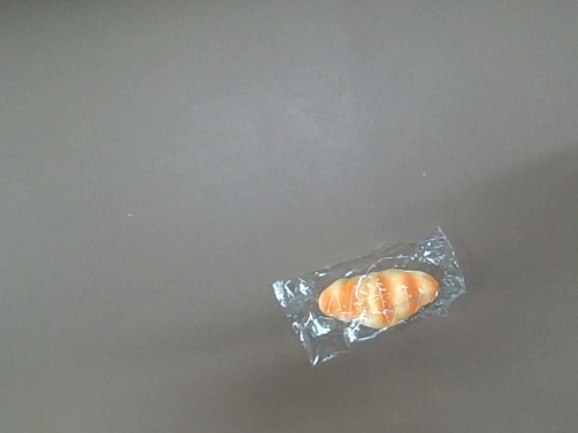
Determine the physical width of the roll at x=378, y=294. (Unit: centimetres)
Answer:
6.5 cm.
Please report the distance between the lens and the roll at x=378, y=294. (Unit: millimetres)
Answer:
579 mm.
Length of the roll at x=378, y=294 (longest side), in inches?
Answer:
5.3 in.
